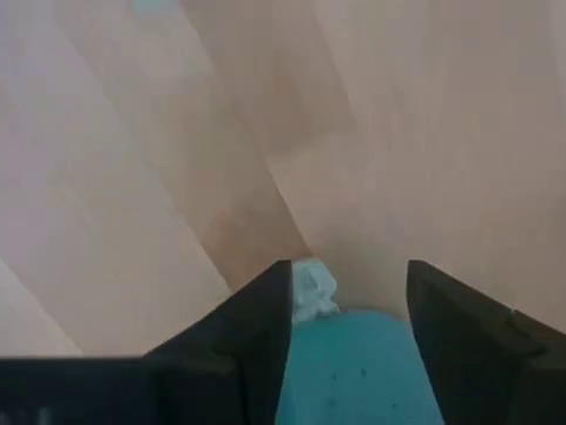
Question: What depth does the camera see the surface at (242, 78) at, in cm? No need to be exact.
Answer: The camera is 16 centimeters from the surface at (242, 78).

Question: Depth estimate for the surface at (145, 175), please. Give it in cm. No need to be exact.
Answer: Estimated at 17 centimeters.

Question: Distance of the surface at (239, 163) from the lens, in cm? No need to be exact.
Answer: I'd say 17 centimeters.

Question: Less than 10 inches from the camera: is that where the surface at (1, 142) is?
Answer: yes

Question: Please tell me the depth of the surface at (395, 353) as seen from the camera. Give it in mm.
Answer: It's 169 millimeters away.

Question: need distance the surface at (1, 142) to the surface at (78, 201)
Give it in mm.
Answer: Around 38 millimeters, point to point.

